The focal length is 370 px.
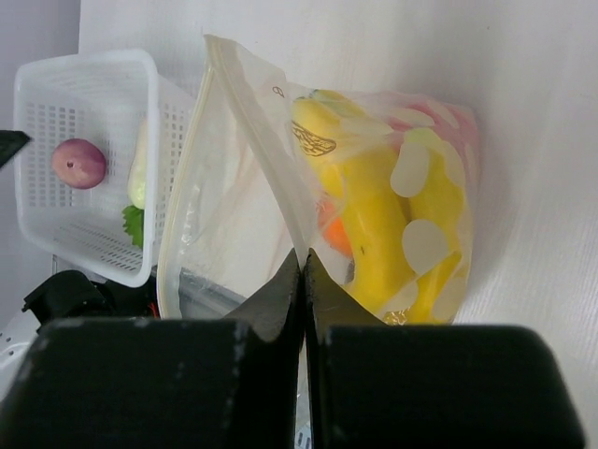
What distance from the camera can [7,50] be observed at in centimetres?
57.9

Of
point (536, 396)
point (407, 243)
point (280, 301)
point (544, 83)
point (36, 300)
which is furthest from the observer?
point (36, 300)

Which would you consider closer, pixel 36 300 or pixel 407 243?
pixel 407 243

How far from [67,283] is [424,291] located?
45.5 cm

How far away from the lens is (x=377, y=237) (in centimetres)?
19.6

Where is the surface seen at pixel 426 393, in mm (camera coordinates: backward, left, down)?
(-27, -10, 14)

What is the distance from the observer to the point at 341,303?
93 mm

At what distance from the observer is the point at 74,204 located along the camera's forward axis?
578mm

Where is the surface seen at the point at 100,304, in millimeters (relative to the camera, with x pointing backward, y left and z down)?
(-457, 261, 117)

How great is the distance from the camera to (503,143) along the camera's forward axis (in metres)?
0.29

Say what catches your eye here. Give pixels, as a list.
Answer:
- zipper [245, 123]

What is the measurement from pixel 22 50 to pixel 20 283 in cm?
42.3

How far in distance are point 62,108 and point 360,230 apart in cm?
54.6

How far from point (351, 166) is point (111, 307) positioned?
1.400 ft

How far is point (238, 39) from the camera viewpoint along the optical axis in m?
0.43

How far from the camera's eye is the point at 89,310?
44.9cm

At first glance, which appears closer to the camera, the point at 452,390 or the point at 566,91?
the point at 452,390

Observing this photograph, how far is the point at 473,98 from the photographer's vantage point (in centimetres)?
30.3
